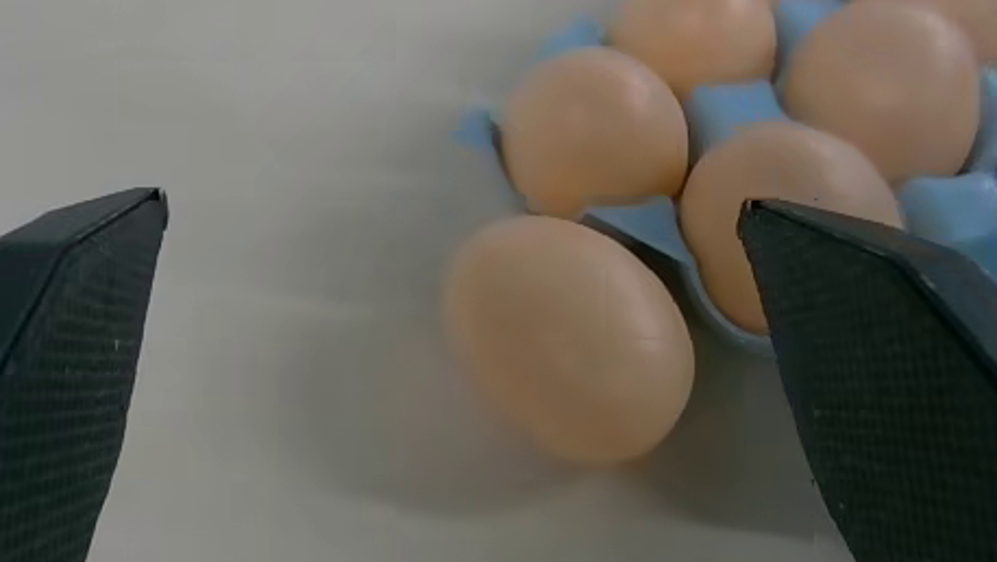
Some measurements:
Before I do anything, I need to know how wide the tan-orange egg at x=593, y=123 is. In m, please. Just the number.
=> 0.037
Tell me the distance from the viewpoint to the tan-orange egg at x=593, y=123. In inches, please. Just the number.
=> 6.7
